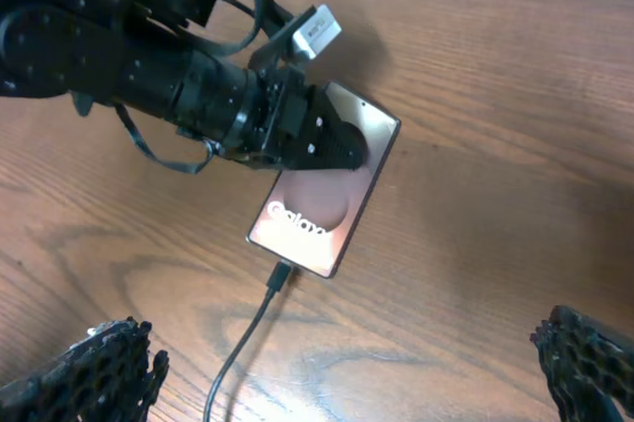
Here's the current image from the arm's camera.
(1) Is the phone still farther away than 18 centimeters along the line the tool tip is pointing? Reply YES or NO.
Solution: YES
(2) Should the jaws be shifted right to match up with the phone? Reply YES or NO.
Solution: NO
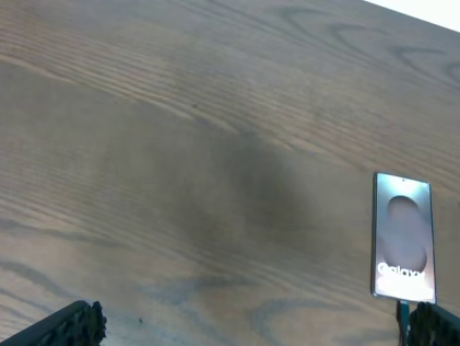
(3) Is the phone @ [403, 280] still farther away than 11 centimeters along the line the tool tip is pointing? Reply YES or NO.
Solution: YES
(4) Should the jaws be shifted right to match up with the phone? Reply YES or NO.
Solution: YES
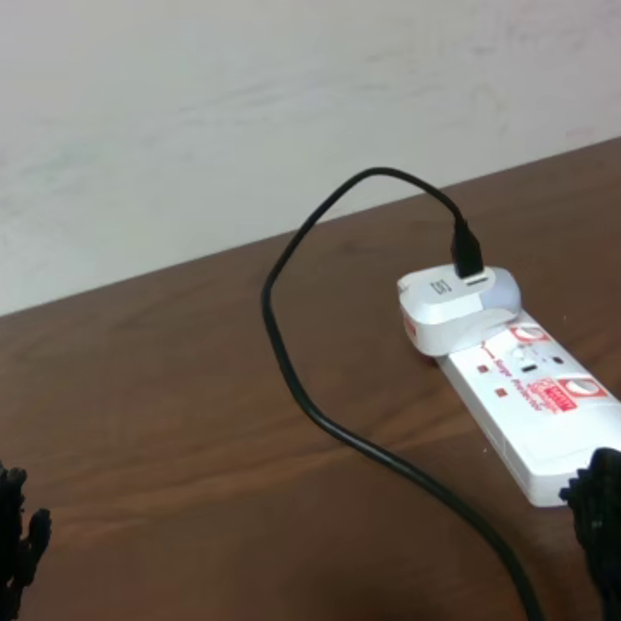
(5) Is the white plug @ [456, 309] still farther away than 40 centimeters along the line the tool tip is pointing? Reply YES or NO.
Solution: NO
(6) Should the jaws be shifted right to match up with the white plug @ [456, 309]? Reply YES or NO.
Solution: YES
